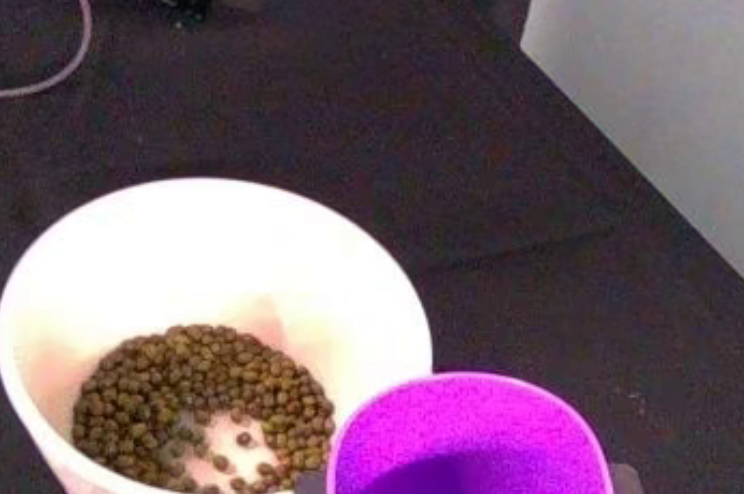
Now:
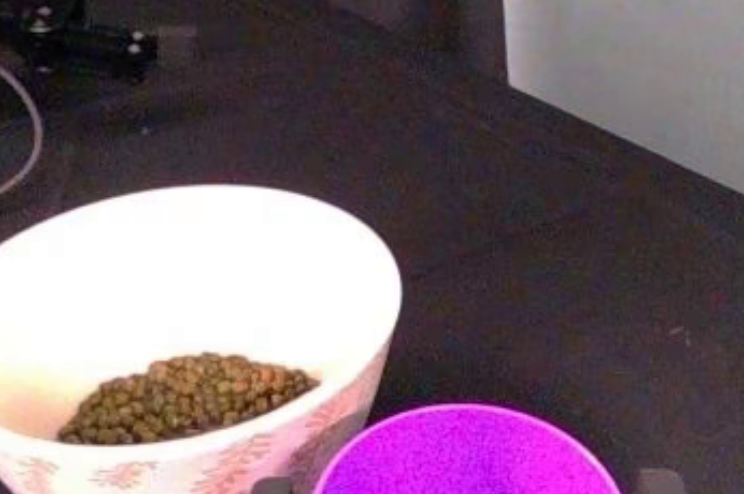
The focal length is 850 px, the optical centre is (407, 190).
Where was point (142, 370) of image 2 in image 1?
[162, 333]
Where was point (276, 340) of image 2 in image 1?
[289, 334]
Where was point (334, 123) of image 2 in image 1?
[364, 66]
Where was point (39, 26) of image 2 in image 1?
out of view
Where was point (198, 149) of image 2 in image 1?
[228, 61]
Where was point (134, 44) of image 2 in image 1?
out of view
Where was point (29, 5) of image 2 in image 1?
out of view
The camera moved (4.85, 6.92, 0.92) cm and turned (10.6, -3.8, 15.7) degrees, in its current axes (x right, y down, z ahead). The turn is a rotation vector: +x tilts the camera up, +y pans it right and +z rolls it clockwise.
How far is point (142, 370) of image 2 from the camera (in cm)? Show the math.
Match in image 1: (162, 333)
Lens distortion: small
With the camera's turn undone = (162, 333) rotated by (-10.6, 3.8, -15.7) degrees = (281, 554)
Disparity in y = 554 - 370 = 184 px
Pixels from centre = 554 - 190 = 364 px
Depth = (focal length · move down - pixels from centre · move ahead) / disparity = (850 · 6.92 - 364 · 0.92) / 184 = (5882 - 334.88) / 184 = 5547.12 / 184 = 30.1 cm
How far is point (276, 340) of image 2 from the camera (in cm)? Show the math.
Match in image 1: (289, 334)
Lens distortion: small
With the camera's turn undone = (289, 334) rotated by (-10.6, 3.8, -15.7) degrees = (408, 520)
Disparity in y = 520 - 340 = 180 px
Pixels from centre = 520 - 190 = 330 px
Depth = (focal length · move down - pixels from centre · move ahead) / disparity = (850 · 6.92 - 330 · 0.92) / 180 = (5882 - 303.6) / 180 = 5578.4 / 180 = 31.0 cm
